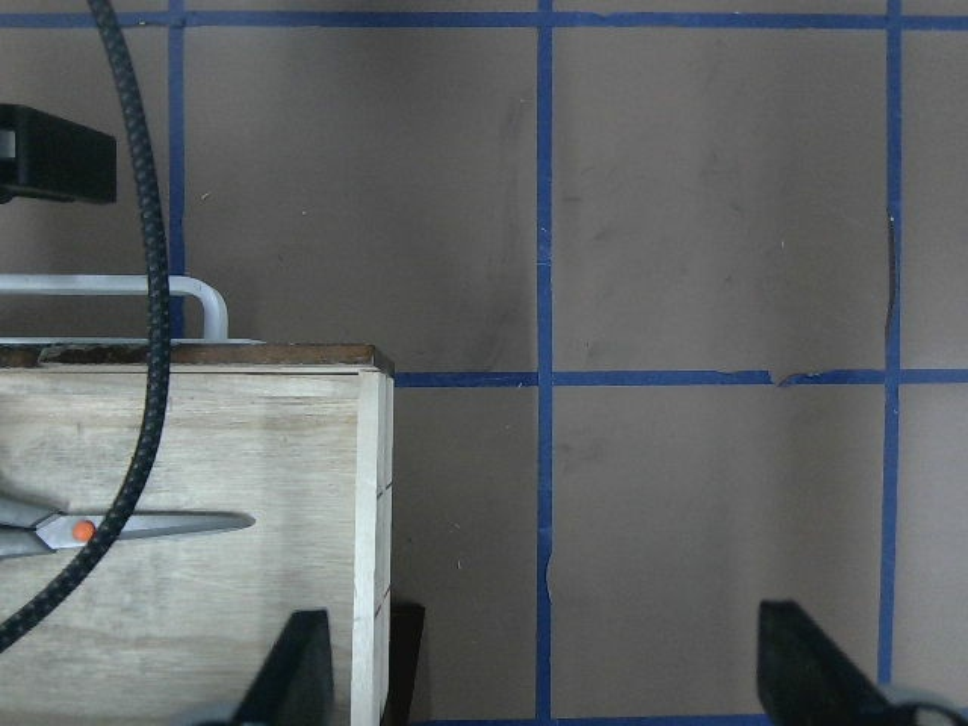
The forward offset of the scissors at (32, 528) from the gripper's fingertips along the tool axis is 17.9cm.
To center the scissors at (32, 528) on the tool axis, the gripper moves 23.8cm left and 4.2cm down.
